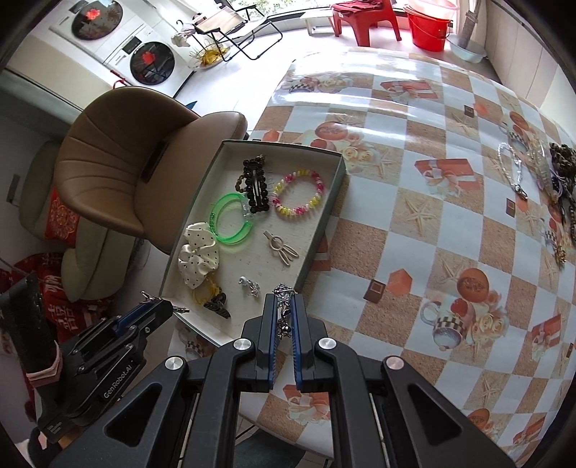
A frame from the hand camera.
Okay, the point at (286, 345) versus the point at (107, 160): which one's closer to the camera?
point at (286, 345)
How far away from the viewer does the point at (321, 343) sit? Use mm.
80
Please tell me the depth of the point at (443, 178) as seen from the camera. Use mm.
232
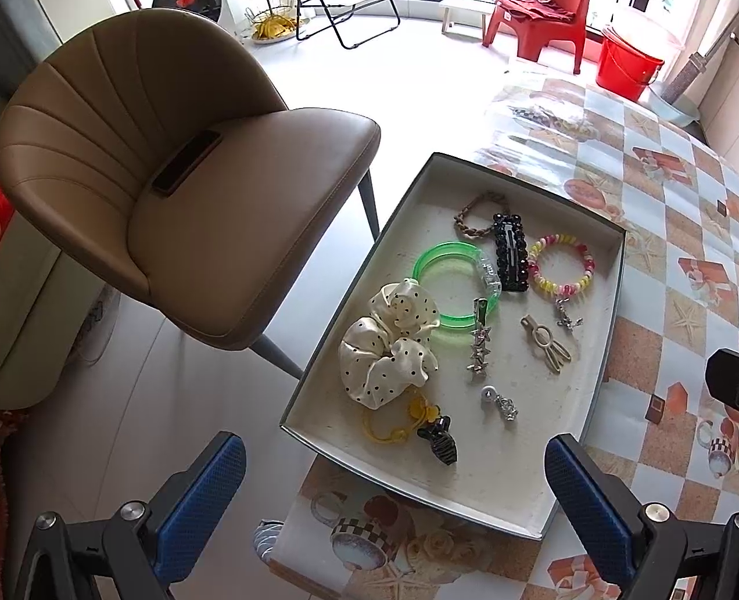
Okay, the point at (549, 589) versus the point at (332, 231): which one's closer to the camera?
point at (549, 589)
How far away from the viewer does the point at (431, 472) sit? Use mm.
247
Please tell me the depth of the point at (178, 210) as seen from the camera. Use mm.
567
